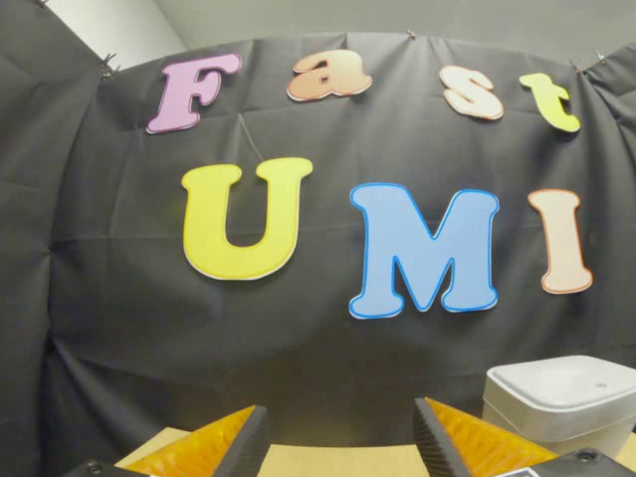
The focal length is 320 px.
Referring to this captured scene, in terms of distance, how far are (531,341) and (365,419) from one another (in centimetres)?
31.8

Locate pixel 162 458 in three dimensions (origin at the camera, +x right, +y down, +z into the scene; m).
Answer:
(-0.057, 0.086, 0.076)

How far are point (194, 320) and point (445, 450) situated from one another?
46.6 cm

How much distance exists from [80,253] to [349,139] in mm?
563

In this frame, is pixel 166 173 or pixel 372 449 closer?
pixel 372 449

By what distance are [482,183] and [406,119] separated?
0.584 feet

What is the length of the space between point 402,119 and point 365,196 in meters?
0.177

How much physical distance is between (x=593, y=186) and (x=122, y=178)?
0.914 meters

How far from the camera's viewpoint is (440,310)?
0.443 metres

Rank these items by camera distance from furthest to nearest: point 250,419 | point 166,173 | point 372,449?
point 166,173 → point 372,449 → point 250,419

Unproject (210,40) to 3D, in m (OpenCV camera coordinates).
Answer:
(-0.372, -0.776, 0.844)

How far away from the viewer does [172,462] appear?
2.96 inches

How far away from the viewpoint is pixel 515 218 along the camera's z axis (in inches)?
17.81

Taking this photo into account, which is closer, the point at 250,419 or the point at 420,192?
the point at 250,419

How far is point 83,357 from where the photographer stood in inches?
18.66

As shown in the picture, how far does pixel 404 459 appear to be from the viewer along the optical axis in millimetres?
336

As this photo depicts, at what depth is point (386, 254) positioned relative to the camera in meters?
0.457

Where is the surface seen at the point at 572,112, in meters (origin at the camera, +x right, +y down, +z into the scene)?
(0.552, -0.337, 0.481)

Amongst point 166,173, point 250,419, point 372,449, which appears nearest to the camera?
point 250,419

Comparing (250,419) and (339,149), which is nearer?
(250,419)

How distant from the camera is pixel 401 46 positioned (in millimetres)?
533

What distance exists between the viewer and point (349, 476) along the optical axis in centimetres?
30.9

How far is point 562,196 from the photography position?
1.445ft
